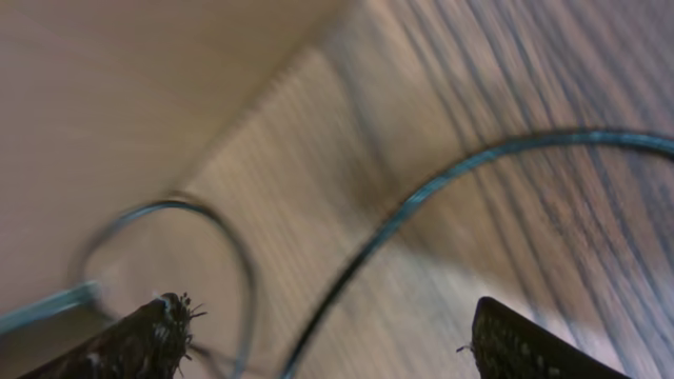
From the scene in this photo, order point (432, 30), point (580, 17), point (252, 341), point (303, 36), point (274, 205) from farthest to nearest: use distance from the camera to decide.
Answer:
point (252, 341) > point (274, 205) > point (303, 36) > point (432, 30) > point (580, 17)

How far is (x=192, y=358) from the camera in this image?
29.9 centimetres

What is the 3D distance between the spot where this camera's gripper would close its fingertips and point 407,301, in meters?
0.09

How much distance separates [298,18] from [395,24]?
43mm

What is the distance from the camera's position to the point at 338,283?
19.3 centimetres

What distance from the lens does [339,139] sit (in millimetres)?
175

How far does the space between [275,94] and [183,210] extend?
132mm

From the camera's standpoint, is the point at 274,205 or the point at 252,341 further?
the point at 252,341

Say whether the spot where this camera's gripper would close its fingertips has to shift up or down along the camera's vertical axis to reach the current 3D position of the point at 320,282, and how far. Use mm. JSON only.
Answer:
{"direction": "down", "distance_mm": 21}

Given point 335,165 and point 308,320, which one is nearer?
point 335,165

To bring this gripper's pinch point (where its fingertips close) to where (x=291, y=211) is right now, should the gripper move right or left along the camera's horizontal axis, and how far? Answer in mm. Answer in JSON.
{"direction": "left", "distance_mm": 25}

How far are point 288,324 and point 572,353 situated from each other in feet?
0.61

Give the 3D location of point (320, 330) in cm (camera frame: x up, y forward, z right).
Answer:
(-8.6, 20.7, -0.8)

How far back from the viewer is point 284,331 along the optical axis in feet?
0.74

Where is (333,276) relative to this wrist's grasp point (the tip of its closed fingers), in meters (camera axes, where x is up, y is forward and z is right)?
(-0.015, 0.099, 0.000)

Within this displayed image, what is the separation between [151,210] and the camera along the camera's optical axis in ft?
0.89

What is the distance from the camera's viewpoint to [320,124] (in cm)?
18.0

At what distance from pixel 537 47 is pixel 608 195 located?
0.06 m

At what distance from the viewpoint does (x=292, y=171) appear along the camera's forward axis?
19.6 cm

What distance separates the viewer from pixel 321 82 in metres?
0.17

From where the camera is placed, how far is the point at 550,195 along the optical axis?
12.8 centimetres

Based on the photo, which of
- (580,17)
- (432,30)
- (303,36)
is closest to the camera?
(580,17)

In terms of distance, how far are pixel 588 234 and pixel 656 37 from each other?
0.218ft

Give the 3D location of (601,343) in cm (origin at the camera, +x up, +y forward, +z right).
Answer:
(-5.9, 12.7, 10.1)

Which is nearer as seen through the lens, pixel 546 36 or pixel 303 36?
pixel 546 36

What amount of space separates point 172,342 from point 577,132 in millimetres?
146

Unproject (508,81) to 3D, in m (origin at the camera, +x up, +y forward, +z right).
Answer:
(0.040, 0.129, 0.066)
